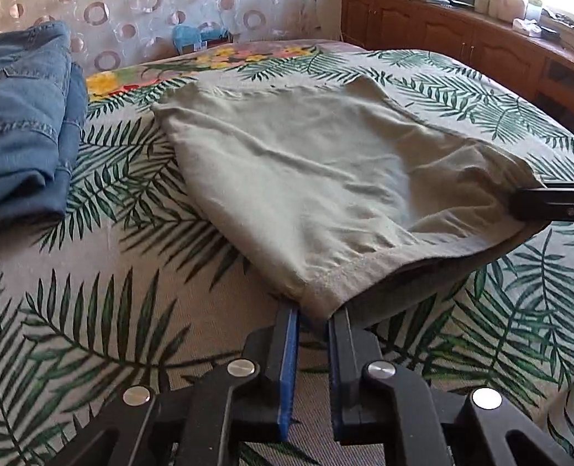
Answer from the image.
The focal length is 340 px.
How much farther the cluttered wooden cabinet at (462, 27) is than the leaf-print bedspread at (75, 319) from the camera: 104.6 cm.
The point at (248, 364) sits 7.9 cm from the camera.
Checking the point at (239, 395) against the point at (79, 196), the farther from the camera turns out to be the point at (79, 196).
